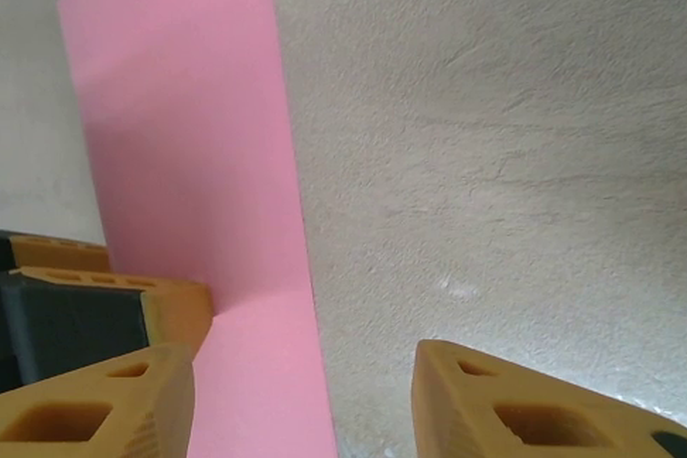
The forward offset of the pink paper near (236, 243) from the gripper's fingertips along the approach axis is 0.09m.
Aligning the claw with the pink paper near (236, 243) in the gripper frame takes 0.02m to the left and 0.04m down.
